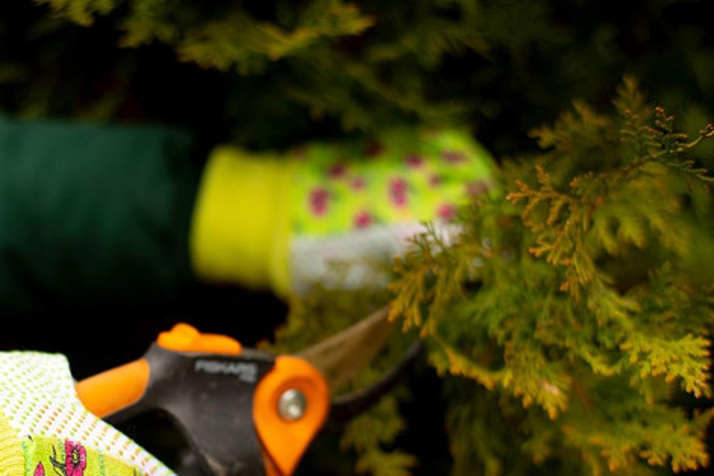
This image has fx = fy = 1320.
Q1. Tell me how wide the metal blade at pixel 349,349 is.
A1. 1.9 centimeters.

